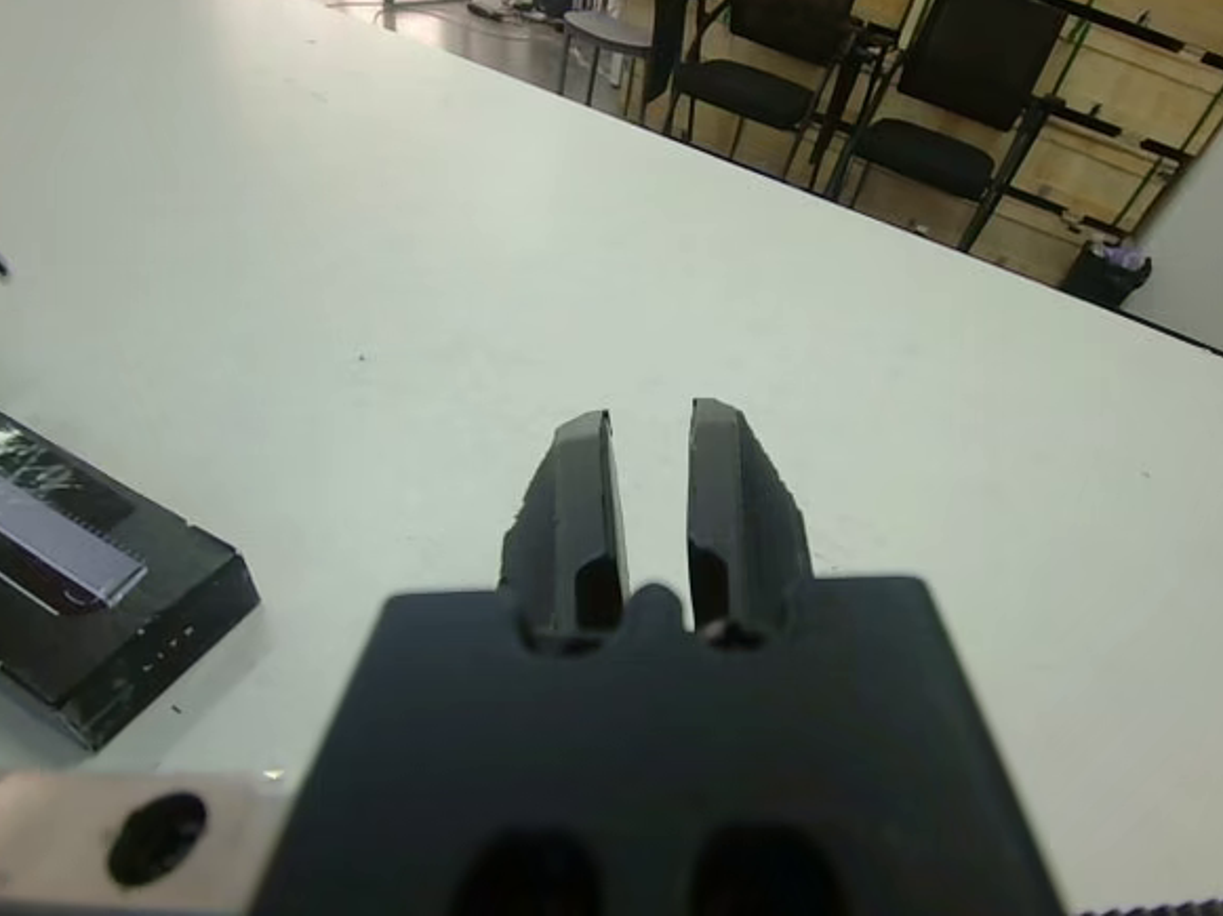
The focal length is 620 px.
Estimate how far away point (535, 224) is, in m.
0.42
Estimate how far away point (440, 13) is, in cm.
318.9
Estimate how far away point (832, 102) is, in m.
2.19
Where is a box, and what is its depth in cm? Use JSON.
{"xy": [102, 594], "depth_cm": 16.0}
